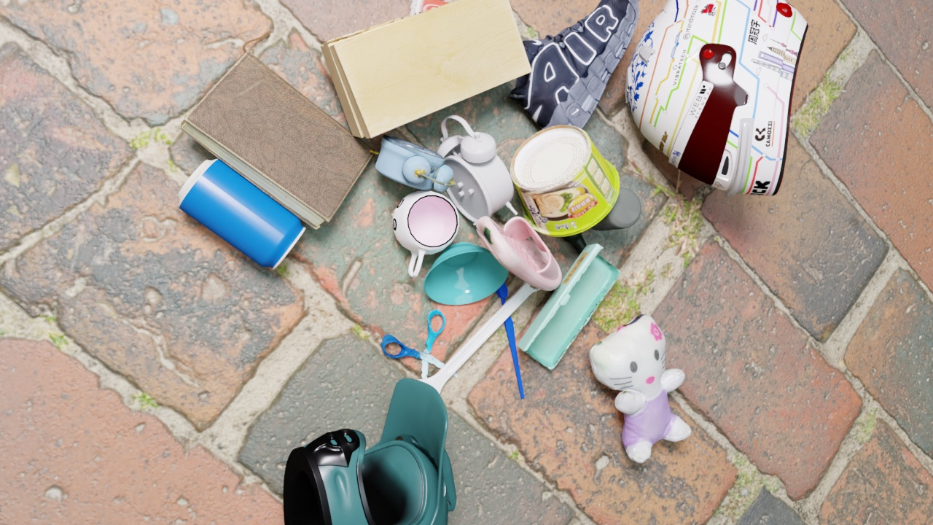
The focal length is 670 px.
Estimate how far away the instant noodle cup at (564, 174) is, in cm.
93.9
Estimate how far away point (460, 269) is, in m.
0.926
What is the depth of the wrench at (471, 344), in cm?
97.7
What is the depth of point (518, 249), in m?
0.888
